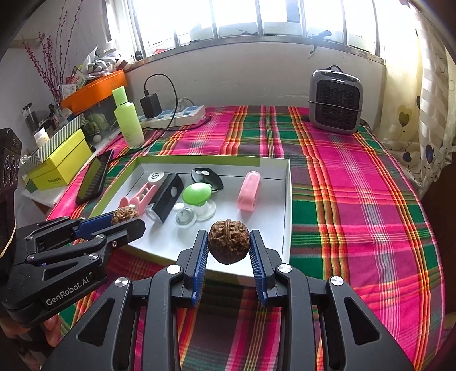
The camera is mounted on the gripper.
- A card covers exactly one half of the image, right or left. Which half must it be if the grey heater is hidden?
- Right
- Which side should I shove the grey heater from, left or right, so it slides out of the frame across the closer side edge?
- Left
